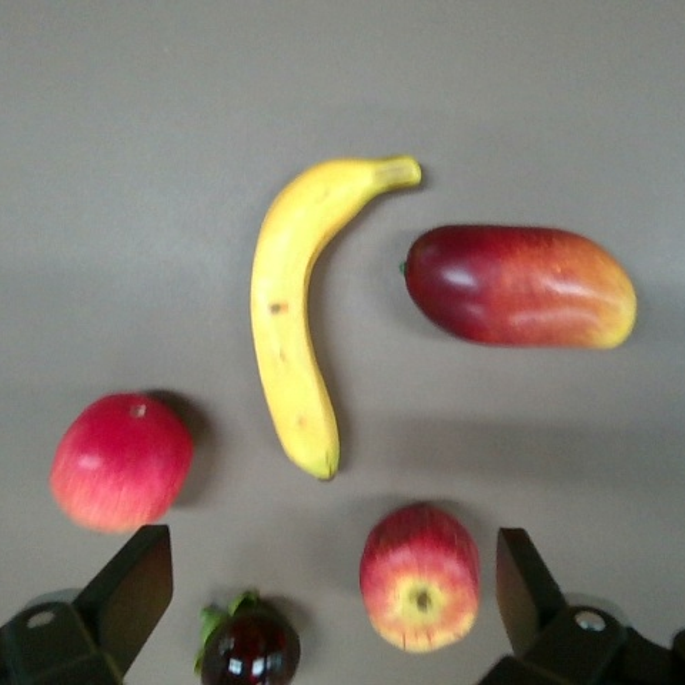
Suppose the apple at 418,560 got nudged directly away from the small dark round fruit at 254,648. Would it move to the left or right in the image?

right

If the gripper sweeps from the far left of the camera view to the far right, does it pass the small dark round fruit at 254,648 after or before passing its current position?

before

